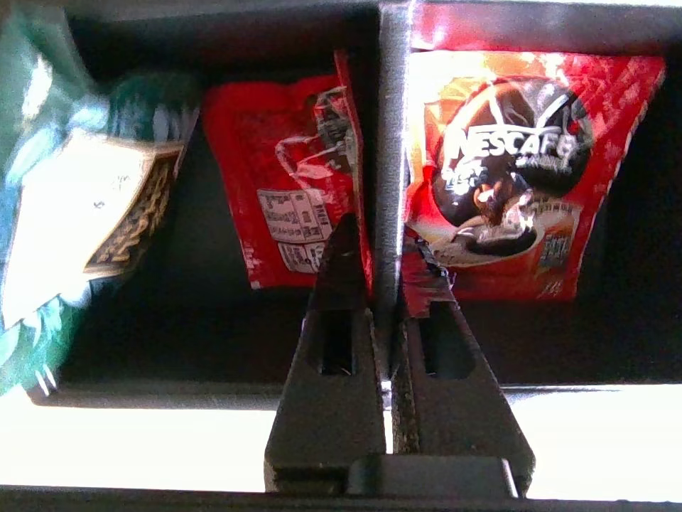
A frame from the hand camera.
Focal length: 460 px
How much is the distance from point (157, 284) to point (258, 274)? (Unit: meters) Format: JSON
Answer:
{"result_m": 0.043}
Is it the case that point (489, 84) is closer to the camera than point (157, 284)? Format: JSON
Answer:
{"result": true}
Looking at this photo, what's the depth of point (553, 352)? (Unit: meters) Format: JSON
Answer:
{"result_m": 0.162}
